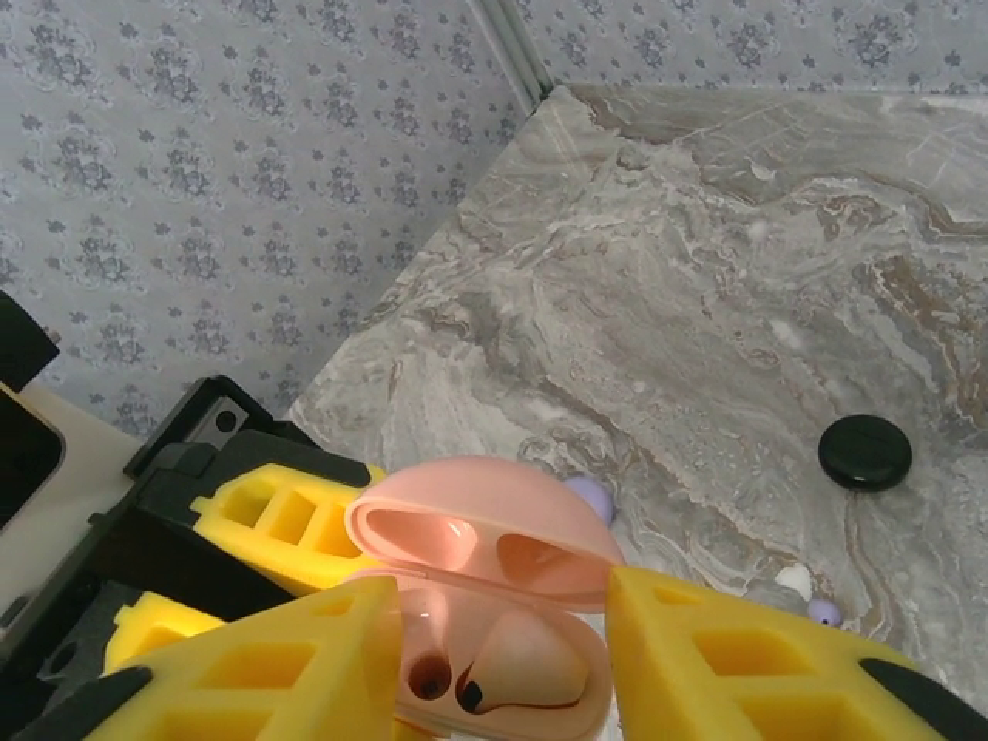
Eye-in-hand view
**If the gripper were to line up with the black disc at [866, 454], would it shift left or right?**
Right.

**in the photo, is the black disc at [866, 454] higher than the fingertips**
Yes.

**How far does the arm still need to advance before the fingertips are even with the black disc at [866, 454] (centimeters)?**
23.1 cm.

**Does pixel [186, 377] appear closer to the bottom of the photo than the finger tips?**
No.

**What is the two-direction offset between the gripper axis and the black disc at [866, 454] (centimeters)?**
Right by 22.1 cm and down by 12.5 cm.

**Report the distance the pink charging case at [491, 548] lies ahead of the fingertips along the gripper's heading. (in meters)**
0.006 m.

